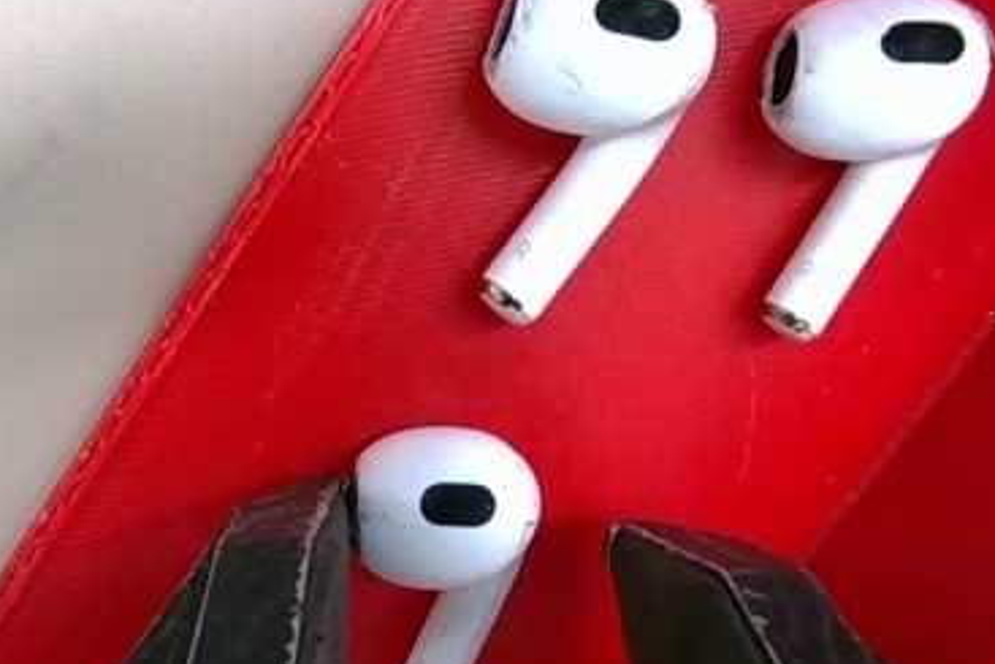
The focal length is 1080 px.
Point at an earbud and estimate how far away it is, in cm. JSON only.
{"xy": [603, 39], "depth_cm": 8.3}
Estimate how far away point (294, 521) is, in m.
0.094
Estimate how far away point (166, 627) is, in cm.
8.2
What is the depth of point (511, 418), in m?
0.103
